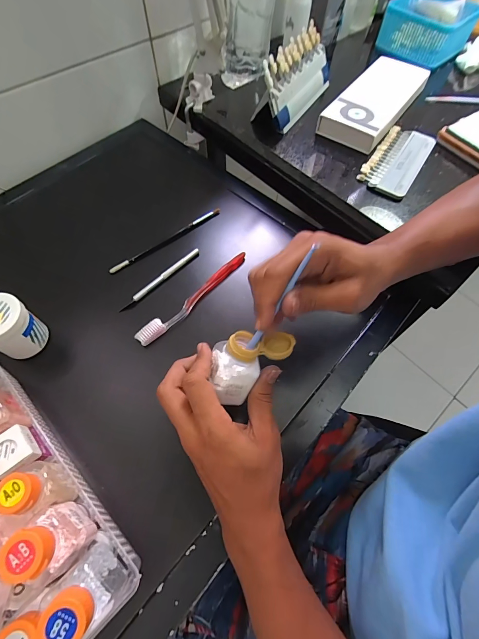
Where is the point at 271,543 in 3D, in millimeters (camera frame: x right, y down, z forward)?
(26, 185, 257)

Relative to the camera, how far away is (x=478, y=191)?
0.330m

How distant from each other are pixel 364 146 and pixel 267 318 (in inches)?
13.85

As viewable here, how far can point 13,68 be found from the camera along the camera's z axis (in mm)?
569

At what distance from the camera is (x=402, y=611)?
25.6cm

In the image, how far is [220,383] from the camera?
11.13 inches

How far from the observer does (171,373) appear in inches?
11.56

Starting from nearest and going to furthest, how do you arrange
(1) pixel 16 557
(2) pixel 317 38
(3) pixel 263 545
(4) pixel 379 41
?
(1) pixel 16 557 < (3) pixel 263 545 < (2) pixel 317 38 < (4) pixel 379 41

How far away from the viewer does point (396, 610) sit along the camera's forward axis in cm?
26.0

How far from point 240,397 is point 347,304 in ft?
0.425

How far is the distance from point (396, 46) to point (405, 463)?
0.706 metres

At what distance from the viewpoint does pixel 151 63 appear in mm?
544

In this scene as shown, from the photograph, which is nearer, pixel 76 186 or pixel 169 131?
pixel 76 186

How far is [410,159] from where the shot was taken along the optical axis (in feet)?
1.432

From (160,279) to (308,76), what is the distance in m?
0.394

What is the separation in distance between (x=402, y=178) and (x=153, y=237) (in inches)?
15.95

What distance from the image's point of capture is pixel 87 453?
430 millimetres

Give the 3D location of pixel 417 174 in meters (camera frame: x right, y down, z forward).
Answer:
(0.242, -0.198, 0.424)

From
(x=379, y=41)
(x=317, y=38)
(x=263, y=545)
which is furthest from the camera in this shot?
(x=379, y=41)

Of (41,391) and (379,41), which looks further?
(379,41)

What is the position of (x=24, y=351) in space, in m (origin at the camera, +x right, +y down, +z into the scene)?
(-0.253, 0.038, 0.367)

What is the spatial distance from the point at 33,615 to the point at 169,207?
512mm
